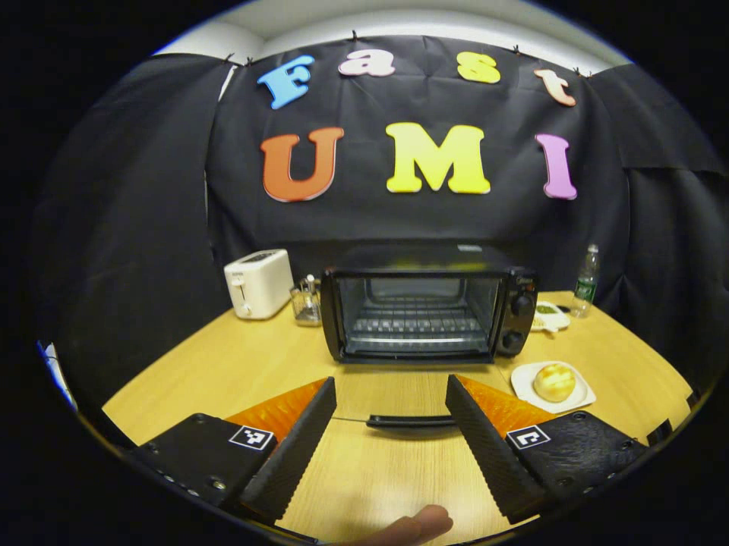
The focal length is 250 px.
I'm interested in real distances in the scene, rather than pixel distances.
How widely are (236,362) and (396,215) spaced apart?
613 millimetres

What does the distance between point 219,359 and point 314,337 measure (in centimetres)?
21.9

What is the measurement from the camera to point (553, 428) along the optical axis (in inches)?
2.01

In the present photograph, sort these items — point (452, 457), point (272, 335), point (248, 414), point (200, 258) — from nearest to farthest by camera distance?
1. point (248, 414)
2. point (452, 457)
3. point (272, 335)
4. point (200, 258)

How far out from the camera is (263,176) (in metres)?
0.739

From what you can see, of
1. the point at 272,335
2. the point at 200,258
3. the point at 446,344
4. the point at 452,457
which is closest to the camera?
the point at 452,457

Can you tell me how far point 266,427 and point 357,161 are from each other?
0.778 meters

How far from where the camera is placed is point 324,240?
0.760 metres

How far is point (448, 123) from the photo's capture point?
623mm

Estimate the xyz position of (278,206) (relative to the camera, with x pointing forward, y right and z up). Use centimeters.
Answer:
(76.1, -29.7, 25.4)

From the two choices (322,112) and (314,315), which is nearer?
(314,315)

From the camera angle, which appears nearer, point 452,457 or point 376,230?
point 452,457

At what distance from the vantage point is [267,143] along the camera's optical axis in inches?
27.67

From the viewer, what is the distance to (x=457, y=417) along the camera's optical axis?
0.106m

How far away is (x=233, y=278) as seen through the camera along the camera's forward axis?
0.535 m

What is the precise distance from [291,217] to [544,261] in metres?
0.868

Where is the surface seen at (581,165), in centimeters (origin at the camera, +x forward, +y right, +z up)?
(52.2, 76.2, 46.0)

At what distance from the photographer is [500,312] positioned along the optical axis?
0.312 meters

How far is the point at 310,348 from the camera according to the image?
0.457 metres

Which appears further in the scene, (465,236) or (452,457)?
(465,236)

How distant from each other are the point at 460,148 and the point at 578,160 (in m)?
0.471

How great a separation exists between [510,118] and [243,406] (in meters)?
1.129

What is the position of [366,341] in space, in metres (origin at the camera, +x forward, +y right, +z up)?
(0.406, 0.001, -0.135)
